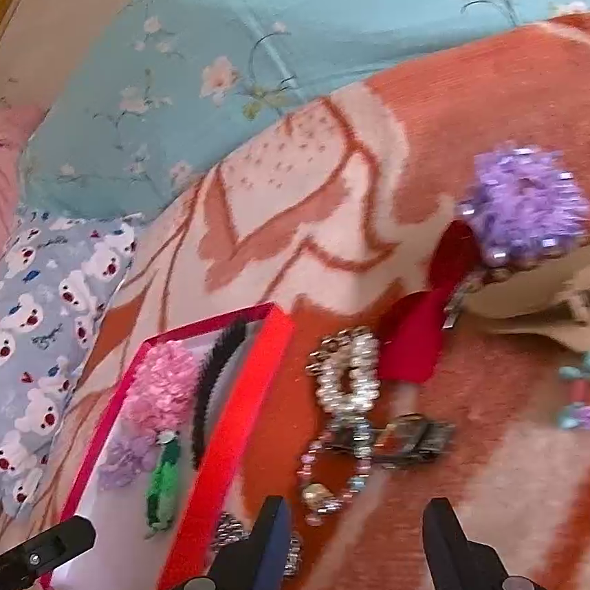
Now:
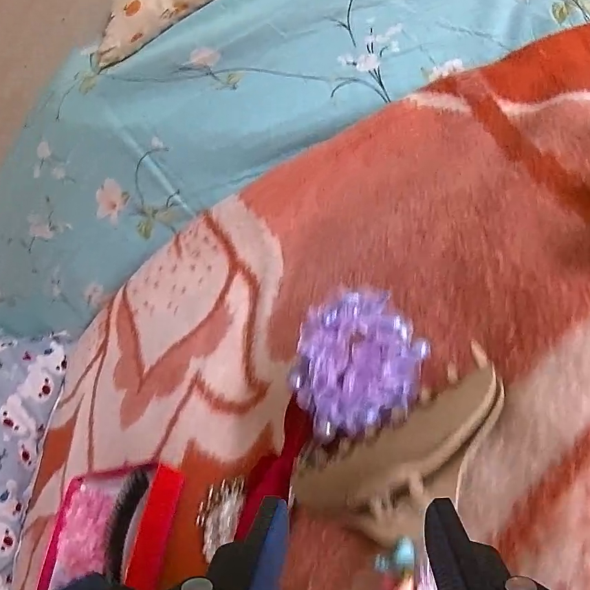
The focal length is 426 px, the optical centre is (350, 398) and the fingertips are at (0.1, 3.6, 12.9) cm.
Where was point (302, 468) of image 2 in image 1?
[478, 284]
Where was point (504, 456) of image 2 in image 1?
out of view
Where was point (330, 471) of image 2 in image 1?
[516, 279]
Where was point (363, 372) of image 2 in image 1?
[540, 207]
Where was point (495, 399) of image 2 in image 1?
out of view
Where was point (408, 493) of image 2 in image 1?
out of view
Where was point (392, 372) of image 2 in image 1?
[568, 211]
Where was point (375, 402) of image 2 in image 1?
[552, 232]
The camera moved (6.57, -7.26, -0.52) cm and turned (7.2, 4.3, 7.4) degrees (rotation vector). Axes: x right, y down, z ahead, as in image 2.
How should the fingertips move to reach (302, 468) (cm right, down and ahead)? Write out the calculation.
Match in image 1: (478, 284)
Lens distortion: small
Without the rotation = (478, 284) rotated by (-7.2, -4.3, -7.4) degrees = (429, 328)
Shift in y = 328 - 468 = -140 px
Pixels from centre = 328 - 398 = -70 px
Depth = (focal length · move down - pixels from centre · move ahead) / shift = (426 · (-7.26) - (-70) · (-0.52)) / (-140) = (-3092.76 - 36.4) / (-140) = -3129.16 / (-140) = 22.4 cm
Right of the camera = (x - centre x) · depth / focal length = (302 - 350) · 22.4 / 426 = -2.5 cm
Down from the camera = (y - centre y) · depth / focal length = (468 - 398) · 22.4 / 426 = 3.7 cm
Offset = (right, down, depth) - fingertips = (-2.5, 3.7, 22.4) - (0.1, 3.6, 12.9) = (-2.6, 0.1, 9.5) cm
Is that point where the fingertips would close? no
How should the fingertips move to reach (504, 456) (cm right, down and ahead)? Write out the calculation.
Match in image 1: out of view, so can't triangulate
Depth by eye ≈ 16.9 cm
Right of the camera ≈ 6.5 cm
Down from the camera ≈ 2.4 cm
Offset = (right, down, depth) - fingertips = (6.5, 2.4, 16.9) - (0.1, 3.6, 12.9) = (6.4, -1.2, 4.0) cm
Is that point where the fingertips would close? no
